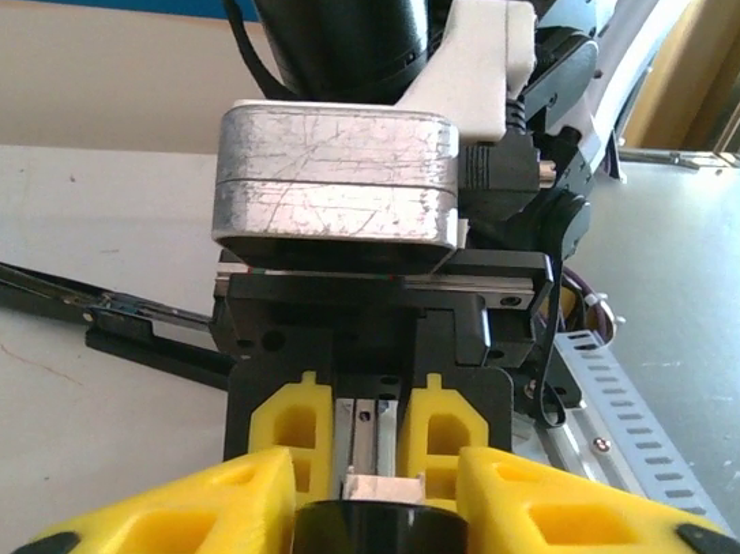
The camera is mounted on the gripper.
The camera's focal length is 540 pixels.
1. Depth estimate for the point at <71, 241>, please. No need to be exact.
43 centimeters
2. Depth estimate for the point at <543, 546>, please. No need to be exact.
6 centimeters
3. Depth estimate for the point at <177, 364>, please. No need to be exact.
33 centimeters
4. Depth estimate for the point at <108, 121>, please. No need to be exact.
60 centimeters
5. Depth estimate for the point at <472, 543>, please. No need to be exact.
8 centimeters
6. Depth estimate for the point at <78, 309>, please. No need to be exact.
33 centimeters
